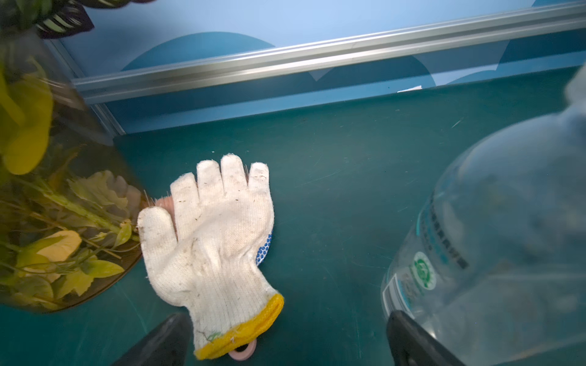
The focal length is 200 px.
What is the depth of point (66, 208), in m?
0.158
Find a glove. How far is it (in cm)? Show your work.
Pixel: (215, 241)
Endpoints: (146, 268), (266, 253)
Size in the image = sqrt((266 - 146)**2 + (268 - 253)**2) = 121 px
Actual size ~ 10.4 cm
Depth = focal length * actual size / size in the image = 200 * 10.4 / 121 = 17.2 cm
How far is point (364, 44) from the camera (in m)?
0.310
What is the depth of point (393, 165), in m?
0.249
